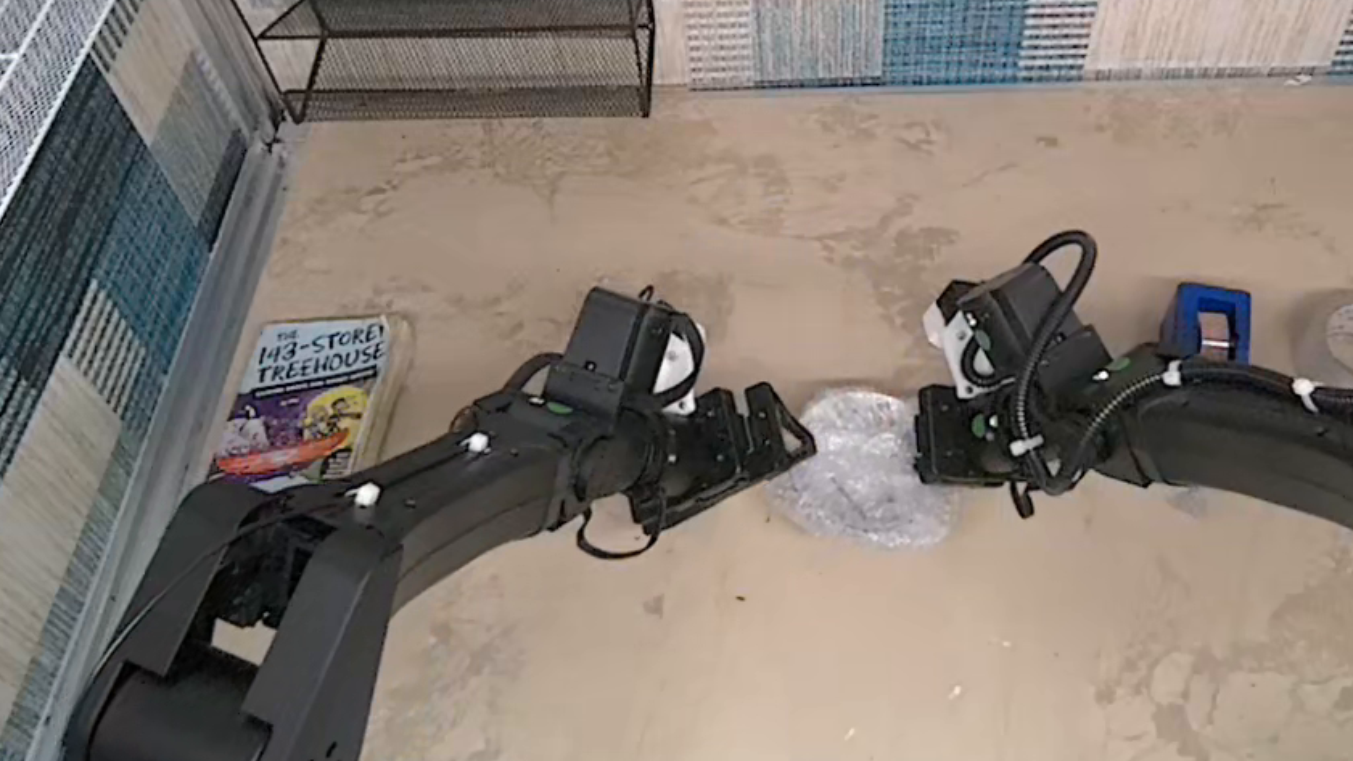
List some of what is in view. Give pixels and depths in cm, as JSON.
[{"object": "blue tape dispenser", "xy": [1186, 304], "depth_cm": 99.9}]
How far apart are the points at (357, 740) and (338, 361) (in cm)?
56.0
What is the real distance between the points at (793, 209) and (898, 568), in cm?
37.3
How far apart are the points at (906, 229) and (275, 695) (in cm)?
75.2
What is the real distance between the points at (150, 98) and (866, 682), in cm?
78.0
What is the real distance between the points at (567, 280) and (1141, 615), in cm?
55.5
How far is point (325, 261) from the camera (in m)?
1.128
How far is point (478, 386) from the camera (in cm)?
103.3
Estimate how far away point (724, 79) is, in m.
1.258
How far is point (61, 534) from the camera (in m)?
0.933
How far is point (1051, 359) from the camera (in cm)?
75.9
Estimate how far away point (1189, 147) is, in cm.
119.0
